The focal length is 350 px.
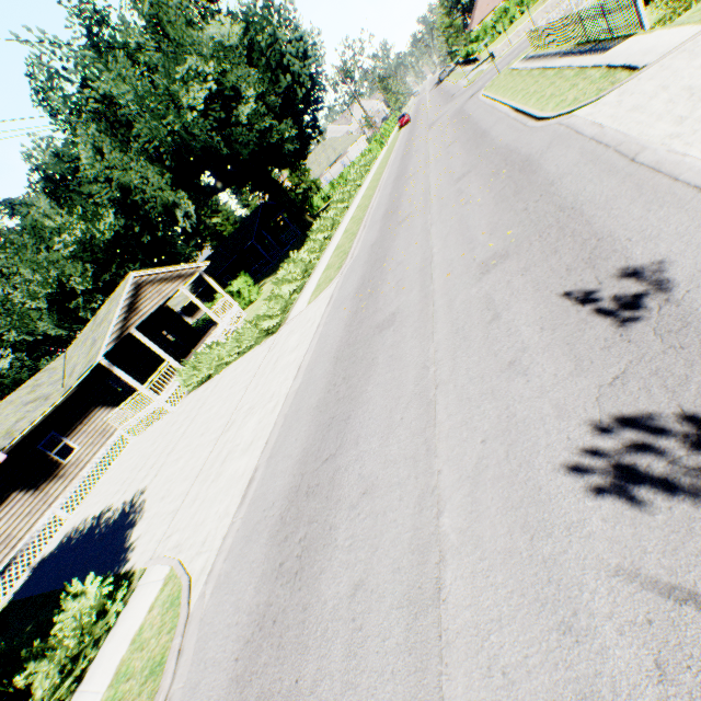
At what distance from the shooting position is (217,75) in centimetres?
2108

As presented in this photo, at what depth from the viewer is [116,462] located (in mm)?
20359

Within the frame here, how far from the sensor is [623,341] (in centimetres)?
413

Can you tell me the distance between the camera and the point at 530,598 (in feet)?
9.94

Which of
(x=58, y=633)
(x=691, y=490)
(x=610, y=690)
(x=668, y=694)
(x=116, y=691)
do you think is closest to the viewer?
(x=668, y=694)

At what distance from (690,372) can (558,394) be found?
1.19m

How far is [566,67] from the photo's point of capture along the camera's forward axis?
14305 millimetres

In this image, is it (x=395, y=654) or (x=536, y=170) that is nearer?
(x=395, y=654)

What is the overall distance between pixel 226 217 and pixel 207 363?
48417 millimetres

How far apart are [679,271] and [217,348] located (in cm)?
1809

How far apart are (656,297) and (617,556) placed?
311 centimetres

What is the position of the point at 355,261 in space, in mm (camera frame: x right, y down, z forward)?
(220, -3989, 15664)

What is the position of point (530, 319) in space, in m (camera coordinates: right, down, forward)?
(2.81, -0.49, 5.46)

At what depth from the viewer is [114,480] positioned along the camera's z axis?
17.5m

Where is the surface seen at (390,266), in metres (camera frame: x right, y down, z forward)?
(1.35, -2.83, 11.84)

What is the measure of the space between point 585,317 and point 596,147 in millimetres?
5745

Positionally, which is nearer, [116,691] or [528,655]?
[528,655]

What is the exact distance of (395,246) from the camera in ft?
42.8

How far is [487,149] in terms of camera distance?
45.9 feet

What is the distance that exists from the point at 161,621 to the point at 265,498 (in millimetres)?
2639

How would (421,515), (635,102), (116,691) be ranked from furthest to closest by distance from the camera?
(635,102) > (116,691) > (421,515)

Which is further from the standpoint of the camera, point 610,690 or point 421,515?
point 421,515

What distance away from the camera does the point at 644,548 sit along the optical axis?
277cm
